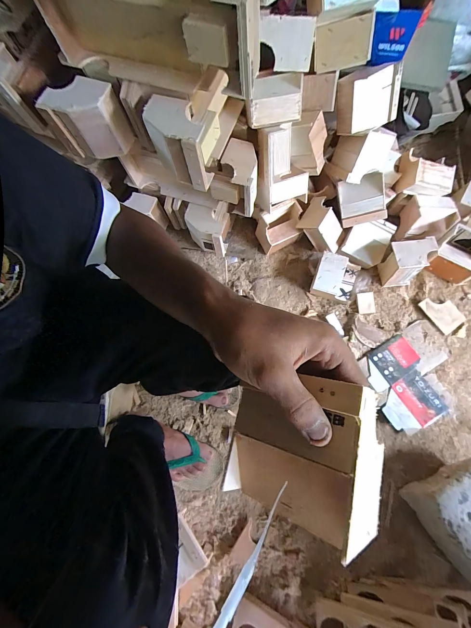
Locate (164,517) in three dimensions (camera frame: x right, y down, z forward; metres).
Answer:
(-0.094, 0.271, 0.363)

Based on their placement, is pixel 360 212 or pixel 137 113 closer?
pixel 137 113

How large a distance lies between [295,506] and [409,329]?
662 millimetres

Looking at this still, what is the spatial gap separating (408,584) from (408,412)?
13.27 inches

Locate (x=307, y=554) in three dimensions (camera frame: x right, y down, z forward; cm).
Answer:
(15.6, 52.3, 59.5)

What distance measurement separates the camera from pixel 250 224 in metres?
0.762

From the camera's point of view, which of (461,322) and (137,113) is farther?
(461,322)

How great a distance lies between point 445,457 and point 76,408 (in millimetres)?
783

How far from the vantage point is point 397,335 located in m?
0.704

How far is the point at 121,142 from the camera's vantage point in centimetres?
50.5

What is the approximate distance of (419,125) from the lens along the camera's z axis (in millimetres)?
730

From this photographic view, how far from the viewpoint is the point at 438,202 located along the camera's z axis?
0.682 m

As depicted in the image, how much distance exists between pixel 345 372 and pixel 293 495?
9.8 centimetres

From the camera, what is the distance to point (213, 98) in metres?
0.422

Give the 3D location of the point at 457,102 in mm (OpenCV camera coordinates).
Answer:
(684, -652, 843)

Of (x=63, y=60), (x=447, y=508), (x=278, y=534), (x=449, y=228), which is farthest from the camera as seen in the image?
(x=449, y=228)

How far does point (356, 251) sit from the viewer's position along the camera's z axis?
0.700 metres

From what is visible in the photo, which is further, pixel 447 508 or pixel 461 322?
pixel 461 322

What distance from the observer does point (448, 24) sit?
610mm

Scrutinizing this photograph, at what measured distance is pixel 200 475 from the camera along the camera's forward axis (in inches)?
24.29

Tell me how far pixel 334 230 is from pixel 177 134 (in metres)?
0.440

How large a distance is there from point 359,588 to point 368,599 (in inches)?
0.87

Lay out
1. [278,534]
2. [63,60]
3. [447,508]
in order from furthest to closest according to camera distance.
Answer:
[278,534] → [447,508] → [63,60]
